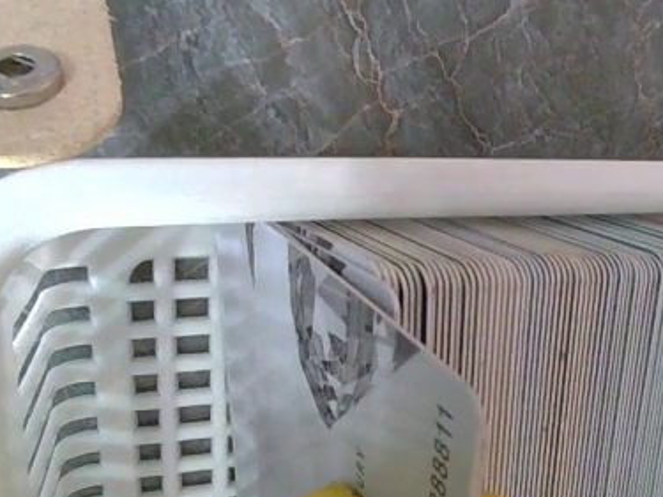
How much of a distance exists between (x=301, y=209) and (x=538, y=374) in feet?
0.12

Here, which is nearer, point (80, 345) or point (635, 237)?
point (635, 237)

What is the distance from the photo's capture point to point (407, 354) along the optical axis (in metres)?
0.07

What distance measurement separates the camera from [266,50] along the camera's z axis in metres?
0.12

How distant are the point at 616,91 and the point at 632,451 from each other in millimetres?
80

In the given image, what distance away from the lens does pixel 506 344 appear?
0.285 ft

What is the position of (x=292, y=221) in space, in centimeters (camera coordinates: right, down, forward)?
(-0.5, -0.4, 10.1)

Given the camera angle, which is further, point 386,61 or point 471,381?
point 386,61

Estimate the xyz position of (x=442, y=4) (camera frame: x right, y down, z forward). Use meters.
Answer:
(0.021, -0.046, 0.128)

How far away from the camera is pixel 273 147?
0.421 feet

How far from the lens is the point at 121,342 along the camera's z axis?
0.13m

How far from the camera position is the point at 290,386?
105 mm

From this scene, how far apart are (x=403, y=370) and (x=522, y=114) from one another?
0.08 m

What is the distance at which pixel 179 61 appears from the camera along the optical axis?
120 millimetres

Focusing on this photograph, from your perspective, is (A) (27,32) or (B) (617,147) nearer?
(A) (27,32)

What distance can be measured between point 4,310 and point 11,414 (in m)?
0.01

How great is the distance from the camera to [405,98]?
13.2cm

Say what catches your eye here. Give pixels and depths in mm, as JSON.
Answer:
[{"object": "white slotted tray", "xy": [373, 181], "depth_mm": 92}, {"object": "silvery-white credit card", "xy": [409, 428], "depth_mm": 74}]
